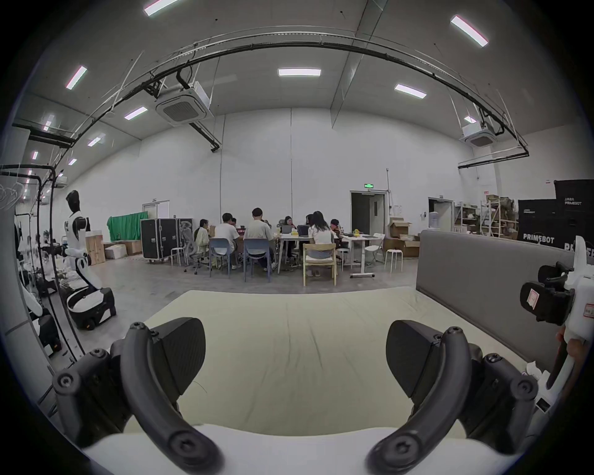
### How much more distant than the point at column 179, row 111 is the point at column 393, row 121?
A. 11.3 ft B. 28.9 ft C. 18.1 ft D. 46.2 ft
A

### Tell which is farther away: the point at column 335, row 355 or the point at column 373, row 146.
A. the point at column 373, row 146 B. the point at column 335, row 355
A

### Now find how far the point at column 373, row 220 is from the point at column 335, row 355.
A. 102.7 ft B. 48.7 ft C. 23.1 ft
C

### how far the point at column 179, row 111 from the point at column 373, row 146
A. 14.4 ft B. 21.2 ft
B

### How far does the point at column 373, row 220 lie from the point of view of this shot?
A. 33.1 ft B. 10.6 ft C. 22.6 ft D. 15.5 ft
C

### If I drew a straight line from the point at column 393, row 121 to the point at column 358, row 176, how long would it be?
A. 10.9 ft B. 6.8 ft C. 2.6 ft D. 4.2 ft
A

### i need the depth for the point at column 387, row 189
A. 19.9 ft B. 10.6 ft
A

